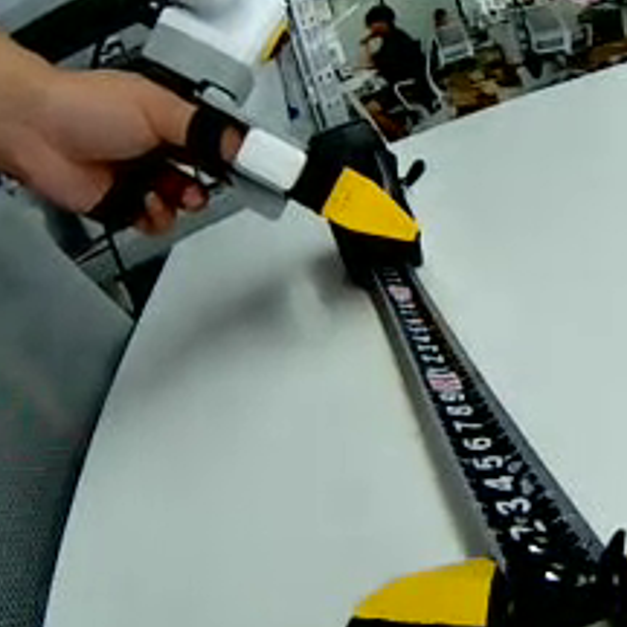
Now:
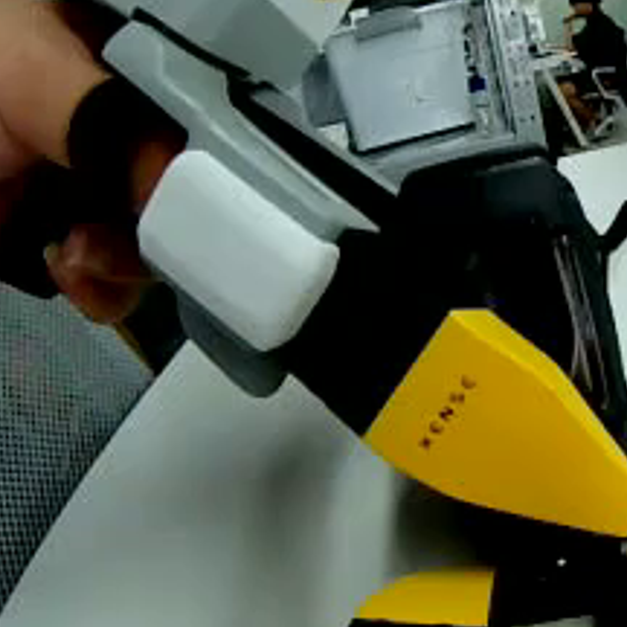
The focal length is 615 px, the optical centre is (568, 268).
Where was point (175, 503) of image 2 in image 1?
[197, 339]
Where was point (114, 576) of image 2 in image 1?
[175, 371]
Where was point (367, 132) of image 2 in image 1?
hidden
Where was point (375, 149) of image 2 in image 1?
hidden
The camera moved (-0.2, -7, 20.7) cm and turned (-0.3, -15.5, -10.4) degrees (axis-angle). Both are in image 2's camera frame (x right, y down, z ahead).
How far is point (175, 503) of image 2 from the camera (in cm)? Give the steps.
Match in image 1: (197, 339)
Lens distortion: too large to triangulate
Depth by eye ≈ 16.6 cm
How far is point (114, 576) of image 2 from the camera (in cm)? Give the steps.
Match in image 1: (175, 371)
Lens distortion: too large to triangulate
Depth by eye ≈ 13.2 cm
